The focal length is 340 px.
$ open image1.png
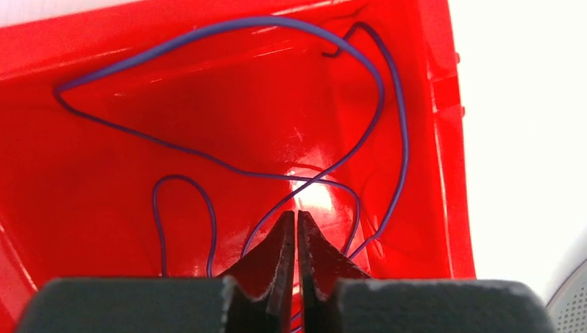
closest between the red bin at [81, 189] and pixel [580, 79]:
red bin at [81, 189]
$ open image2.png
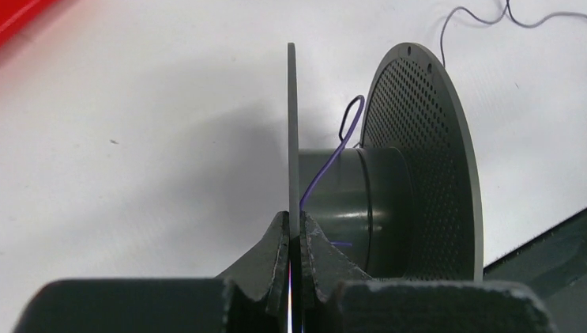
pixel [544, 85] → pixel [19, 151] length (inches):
21.9
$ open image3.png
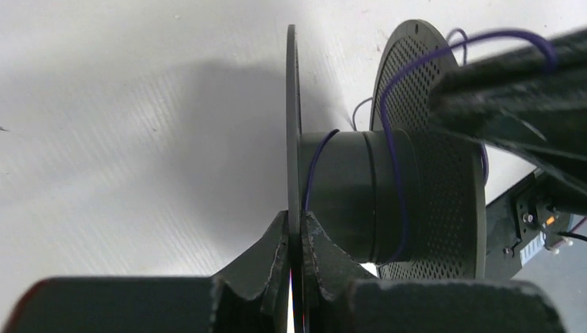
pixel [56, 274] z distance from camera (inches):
9.3
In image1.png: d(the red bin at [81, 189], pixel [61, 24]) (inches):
3.4
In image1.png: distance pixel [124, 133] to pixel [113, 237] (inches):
1.9
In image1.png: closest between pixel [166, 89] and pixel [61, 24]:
pixel [61, 24]
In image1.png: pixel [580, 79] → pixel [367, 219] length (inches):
5.5
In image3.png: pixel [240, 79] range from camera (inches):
10.9
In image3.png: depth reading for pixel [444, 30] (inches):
14.5
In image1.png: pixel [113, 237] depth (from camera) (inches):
6.1
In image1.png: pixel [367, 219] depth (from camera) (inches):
6.7
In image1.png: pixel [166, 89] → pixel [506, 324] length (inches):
5.7
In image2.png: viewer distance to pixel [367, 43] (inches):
14.4
